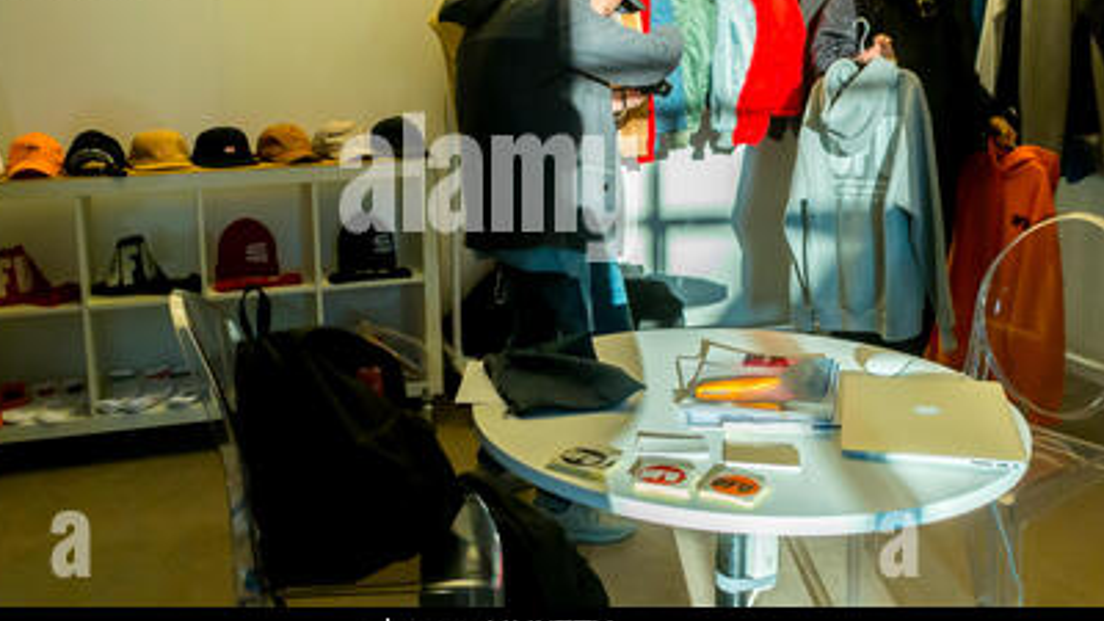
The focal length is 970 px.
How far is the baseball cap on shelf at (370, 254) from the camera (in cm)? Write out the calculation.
Edges: (331, 274), (409, 274)
Actual size ~ 26.8 cm
Size in pixels = 409 - 331 = 78 px
Depth = focal length * actual size / size in pixels = 970 * 26.8 / 78 = 333.3 cm
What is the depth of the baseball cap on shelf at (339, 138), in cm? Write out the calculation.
Edges: (312, 139), (367, 139)
Actual size ~ 18.2 cm
Size in pixels = 367 - 312 = 55 px
Depth = focal length * actual size / size in pixels = 970 * 18.2 / 55 = 321.0 cm
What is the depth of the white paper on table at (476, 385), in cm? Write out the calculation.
Edges: (454, 401), (503, 401)
Actual size ~ 8.3 cm
Size in pixels = 503 - 454 = 49 px
Depth = focal length * actual size / size in pixels = 970 * 8.3 / 49 = 164.3 cm
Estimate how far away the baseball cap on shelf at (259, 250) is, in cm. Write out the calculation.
Edges: (214, 275), (301, 275)
Actual size ~ 29.8 cm
Size in pixels = 301 - 214 = 87 px
Depth = focal length * actual size / size in pixels = 970 * 29.8 / 87 = 332.3 cm
